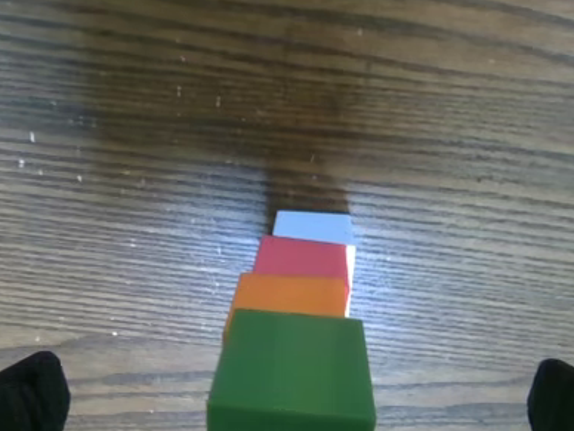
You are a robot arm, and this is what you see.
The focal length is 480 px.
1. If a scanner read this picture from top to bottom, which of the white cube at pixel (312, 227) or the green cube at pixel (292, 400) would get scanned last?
The green cube.
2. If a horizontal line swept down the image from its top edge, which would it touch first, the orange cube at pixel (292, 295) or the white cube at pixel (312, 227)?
The white cube.
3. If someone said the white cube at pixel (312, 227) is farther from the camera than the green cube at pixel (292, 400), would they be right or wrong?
Right.
